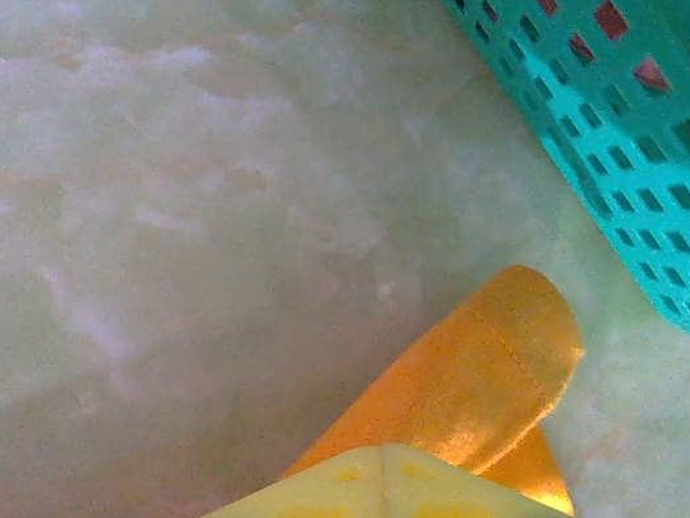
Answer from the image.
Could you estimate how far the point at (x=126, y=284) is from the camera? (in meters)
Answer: Close to 0.141 meters.
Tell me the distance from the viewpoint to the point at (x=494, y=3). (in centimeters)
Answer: The camera is 10.8 centimeters from the point at (x=494, y=3).
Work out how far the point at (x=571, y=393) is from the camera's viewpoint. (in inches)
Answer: Close to 5.7 inches.
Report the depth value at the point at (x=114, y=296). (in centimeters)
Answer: Maybe 14.1 centimeters.
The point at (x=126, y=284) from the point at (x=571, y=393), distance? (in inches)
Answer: It's about 5.1 inches.
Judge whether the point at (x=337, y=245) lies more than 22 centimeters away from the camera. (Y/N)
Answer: N
